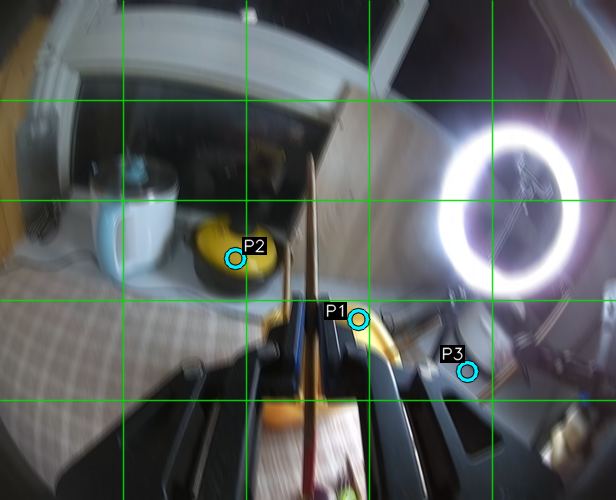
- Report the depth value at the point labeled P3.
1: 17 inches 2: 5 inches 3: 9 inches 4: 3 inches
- 1: 17 inches
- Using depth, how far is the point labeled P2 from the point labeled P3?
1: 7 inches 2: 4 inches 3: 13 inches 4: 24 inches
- 4: 24 inches
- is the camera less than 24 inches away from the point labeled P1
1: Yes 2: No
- 1: Yes
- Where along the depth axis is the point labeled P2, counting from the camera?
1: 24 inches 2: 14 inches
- 2: 14 inches
